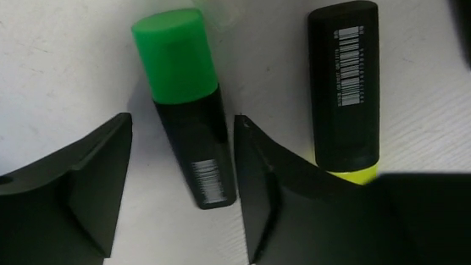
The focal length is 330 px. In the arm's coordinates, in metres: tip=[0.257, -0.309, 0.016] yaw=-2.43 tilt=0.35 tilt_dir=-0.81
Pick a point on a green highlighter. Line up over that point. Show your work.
Green highlighter: pixel (184, 95)
Where the gripper would land: (181, 121)
Offset right in the picture ~ 0.002 m
Offset up in the picture ~ 0.022 m
Picture right, in the arm's axes = (cos(yaw), sin(yaw)) = (cos(-2.43), sin(-2.43)) = (-0.757, -0.653)
Picture up, in the arm's axes = (-sin(yaw), cos(yaw)) = (0.653, -0.757)
Move = offset right * picture right + offset up * picture up = 0.002 * (-0.757, -0.653) + 0.022 * (0.653, -0.757) = (0.013, -0.018) m
Target = tip + move = (0.257, -0.309) + (0.013, -0.018) = (0.270, -0.327) m
Distance to move = sqrt(0.013**2 + (-0.018)**2) = 0.022 m
Already lined up (within 0.02 m)? 0.022 >= 0.02, so no
